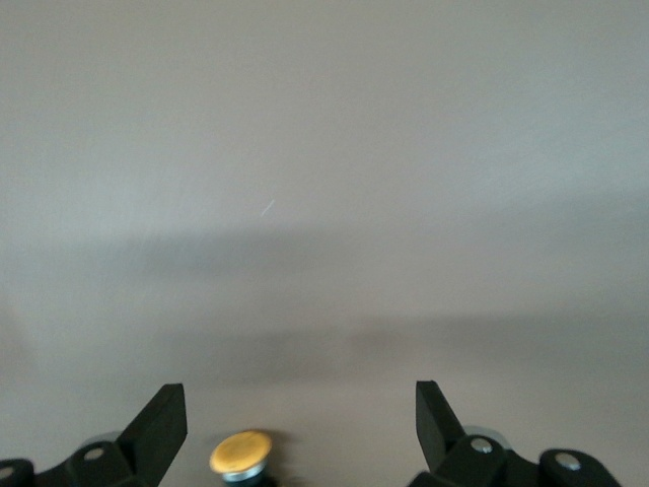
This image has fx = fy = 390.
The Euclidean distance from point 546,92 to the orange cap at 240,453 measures 30.6 cm.
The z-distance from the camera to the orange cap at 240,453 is 26.8 cm.
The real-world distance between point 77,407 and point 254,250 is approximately 19.1 cm.
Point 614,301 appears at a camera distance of 23.9 cm.
